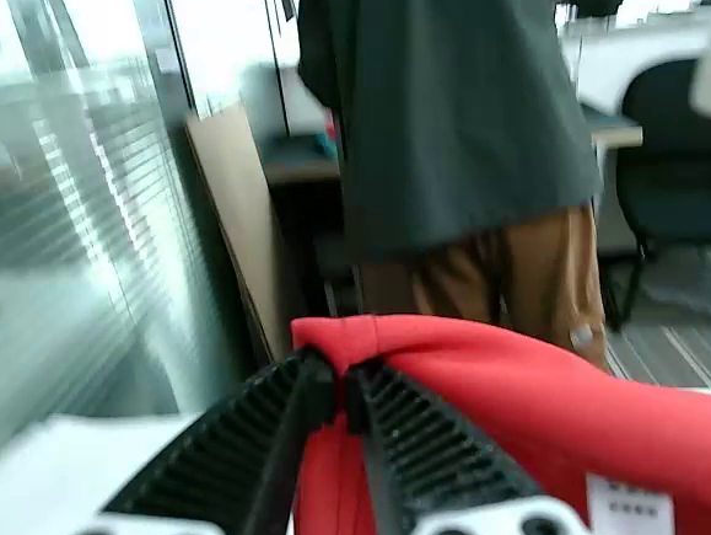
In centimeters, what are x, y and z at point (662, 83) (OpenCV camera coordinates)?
(115.2, -69.1, 206.9)

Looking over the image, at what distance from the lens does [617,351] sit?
2022 millimetres

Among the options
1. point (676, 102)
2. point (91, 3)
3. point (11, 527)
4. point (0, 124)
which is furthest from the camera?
point (676, 102)

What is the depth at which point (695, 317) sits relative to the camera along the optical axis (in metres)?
2.14

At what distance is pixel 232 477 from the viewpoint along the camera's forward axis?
8.7 cm

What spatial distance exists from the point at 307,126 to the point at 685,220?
1492 millimetres

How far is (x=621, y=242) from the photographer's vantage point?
2372mm

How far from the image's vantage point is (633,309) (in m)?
2.24

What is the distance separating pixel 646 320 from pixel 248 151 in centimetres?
163.3

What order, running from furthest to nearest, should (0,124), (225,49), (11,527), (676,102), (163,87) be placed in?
(676,102) → (225,49) → (163,87) → (0,124) → (11,527)

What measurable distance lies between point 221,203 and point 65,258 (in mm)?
685

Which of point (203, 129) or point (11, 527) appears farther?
point (203, 129)

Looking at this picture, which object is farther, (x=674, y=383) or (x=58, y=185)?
(x=674, y=383)

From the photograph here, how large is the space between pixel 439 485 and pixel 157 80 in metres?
1.28

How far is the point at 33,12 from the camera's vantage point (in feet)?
2.70

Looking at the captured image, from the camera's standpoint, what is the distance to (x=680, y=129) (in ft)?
6.85

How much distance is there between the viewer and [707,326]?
2.08 metres

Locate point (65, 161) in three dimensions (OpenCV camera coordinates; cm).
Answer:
(-45.3, -16.5, 87.7)

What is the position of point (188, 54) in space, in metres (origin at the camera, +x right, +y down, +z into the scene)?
(-0.415, -0.528, 1.389)

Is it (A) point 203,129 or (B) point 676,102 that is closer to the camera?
(A) point 203,129

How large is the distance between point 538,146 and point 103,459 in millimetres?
852

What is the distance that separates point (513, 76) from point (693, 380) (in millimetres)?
1382

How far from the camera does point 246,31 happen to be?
187.5 centimetres
